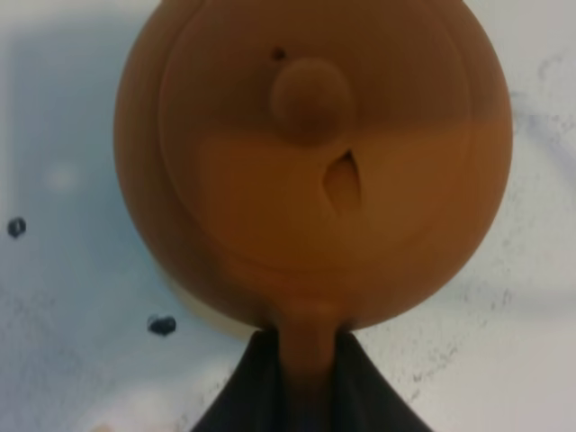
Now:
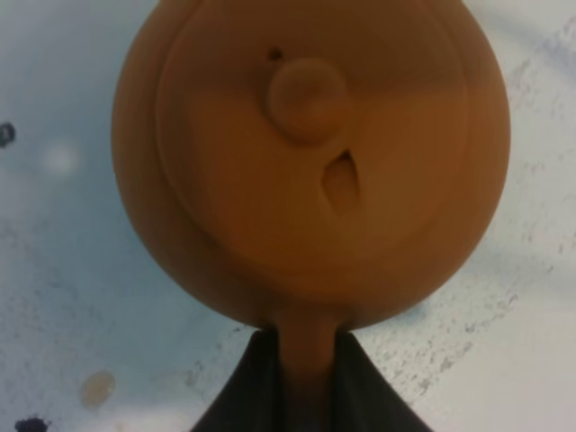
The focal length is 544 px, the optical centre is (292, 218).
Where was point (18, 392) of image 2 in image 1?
out of view
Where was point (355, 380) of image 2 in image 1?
on the gripper
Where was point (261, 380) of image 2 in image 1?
on the gripper
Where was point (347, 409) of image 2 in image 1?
on the gripper
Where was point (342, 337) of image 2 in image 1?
on the gripper
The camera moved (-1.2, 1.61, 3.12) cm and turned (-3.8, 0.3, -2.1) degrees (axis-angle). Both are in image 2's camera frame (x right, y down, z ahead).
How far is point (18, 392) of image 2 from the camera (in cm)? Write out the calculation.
Same point in image 1: out of view, so can't triangulate
Depth by eye ≈ 18.1 cm
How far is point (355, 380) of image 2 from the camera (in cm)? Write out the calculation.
Same point in image 1: it moves with the camera, so can't triangulate
Depth by eye ≈ 9.7 cm
